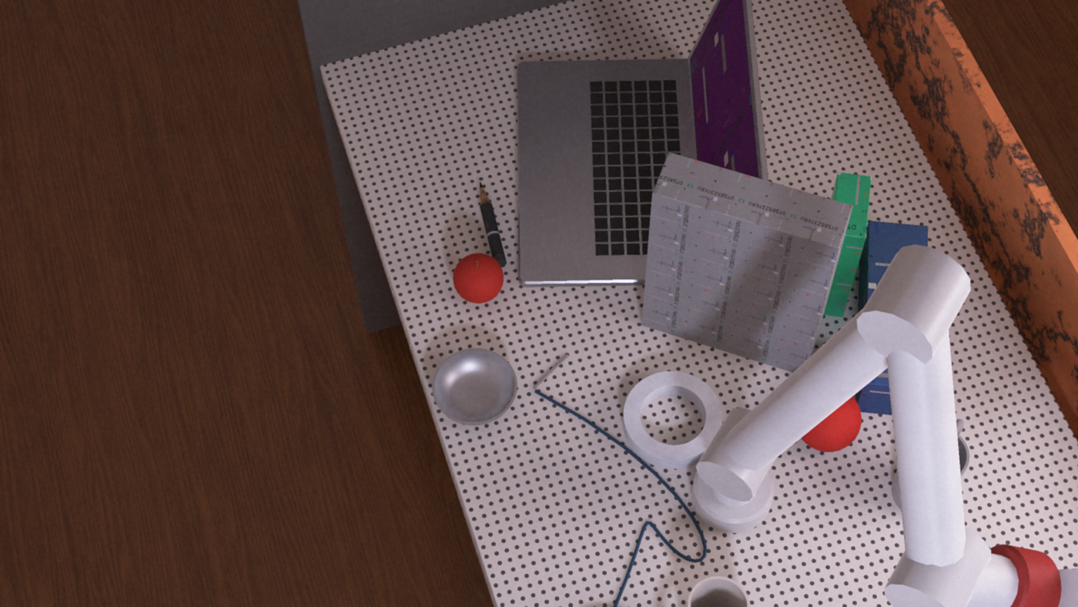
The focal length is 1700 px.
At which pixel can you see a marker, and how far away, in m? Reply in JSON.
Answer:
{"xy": [491, 228], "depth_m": 2.086}

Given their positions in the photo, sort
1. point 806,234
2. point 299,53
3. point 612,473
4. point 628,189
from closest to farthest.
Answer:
1. point 806,234
2. point 612,473
3. point 628,189
4. point 299,53

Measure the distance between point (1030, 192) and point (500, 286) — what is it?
0.627 metres

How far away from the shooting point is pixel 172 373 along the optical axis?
2.828 meters

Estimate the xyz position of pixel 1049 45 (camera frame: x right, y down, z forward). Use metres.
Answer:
(0.945, -0.477, 3.146)

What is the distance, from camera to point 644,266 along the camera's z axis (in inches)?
81.15

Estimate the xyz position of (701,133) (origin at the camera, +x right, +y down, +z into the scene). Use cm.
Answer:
(20.2, -21.2, 212.2)

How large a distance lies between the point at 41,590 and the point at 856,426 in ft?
4.533

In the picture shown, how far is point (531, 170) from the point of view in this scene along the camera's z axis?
213.2 centimetres

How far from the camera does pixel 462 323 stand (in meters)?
2.038

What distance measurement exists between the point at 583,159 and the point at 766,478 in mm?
490

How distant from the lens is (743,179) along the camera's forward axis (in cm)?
179.1

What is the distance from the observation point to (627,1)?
7.484ft

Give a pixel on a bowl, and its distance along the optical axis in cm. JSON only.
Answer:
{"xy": [474, 387], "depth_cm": 199.1}

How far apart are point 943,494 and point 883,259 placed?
0.584 metres

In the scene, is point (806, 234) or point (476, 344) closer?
point (806, 234)

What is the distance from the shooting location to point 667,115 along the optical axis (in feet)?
7.125

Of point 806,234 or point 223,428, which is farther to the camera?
point 223,428

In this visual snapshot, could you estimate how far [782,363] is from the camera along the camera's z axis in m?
1.989
